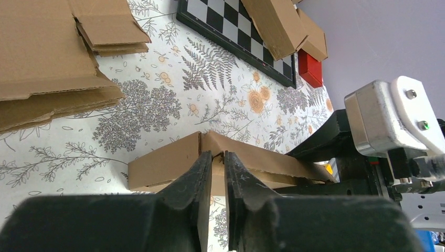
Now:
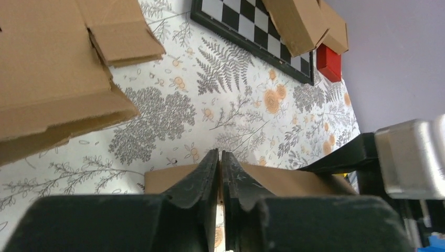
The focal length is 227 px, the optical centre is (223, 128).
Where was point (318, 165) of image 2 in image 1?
[299, 149]
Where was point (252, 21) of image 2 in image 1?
[236, 25]
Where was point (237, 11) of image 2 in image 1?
[221, 14]
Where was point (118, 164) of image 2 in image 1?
[102, 151]
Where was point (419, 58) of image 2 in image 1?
[392, 64]
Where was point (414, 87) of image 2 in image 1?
hidden
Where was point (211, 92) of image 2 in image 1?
[197, 88]
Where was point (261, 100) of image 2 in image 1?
[246, 99]
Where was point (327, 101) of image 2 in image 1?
[310, 105]
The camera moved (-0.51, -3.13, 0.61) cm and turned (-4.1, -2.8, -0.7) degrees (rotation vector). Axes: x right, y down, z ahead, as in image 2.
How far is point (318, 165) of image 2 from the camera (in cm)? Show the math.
Same point in image 1: (299, 149)
Lens distortion: small
With the camera's turn undone = (299, 149) rotated by (4.1, 2.8, 0.7) degrees = (311, 134)
Disparity in y = 134 - 165 = -31 px
Pixels from centre = 134 - 128 = 6 px
Depth = (focal length * move down - pixels from centre * move ahead) / disparity = (227 * (-3.13) - 6 * 0.61) / (-31) = (-710.51 - 3.66) / (-31) = -714.17 / (-31) = 23.0 cm
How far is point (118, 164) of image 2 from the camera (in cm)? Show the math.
Same point in image 1: (102, 151)
Lens distortion: small
With the camera's turn undone = (102, 151) rotated by (4.1, 2.8, 0.7) degrees = (116, 133)
Disparity in y = 133 - 164 = -31 px
Pixels from centre = 133 - 128 = 5 px
Depth = (focal length * move down - pixels from centre * move ahead) / disparity = (227 * (-3.13) - 5 * 0.61) / (-31) = (-710.51 - 3.05) / (-31) = -713.56 / (-31) = 23.0 cm
